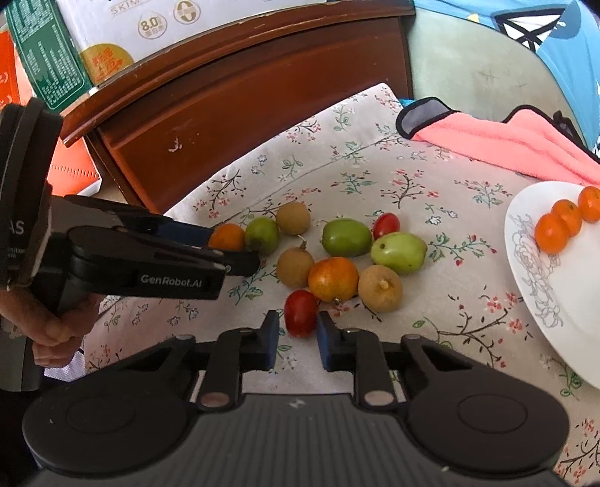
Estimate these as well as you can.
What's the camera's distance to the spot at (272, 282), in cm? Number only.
20.7
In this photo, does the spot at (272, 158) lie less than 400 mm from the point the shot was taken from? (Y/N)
Y
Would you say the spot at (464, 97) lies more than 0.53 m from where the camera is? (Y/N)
N
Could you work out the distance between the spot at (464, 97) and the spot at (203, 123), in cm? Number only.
37.7
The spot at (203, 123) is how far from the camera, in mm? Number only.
264
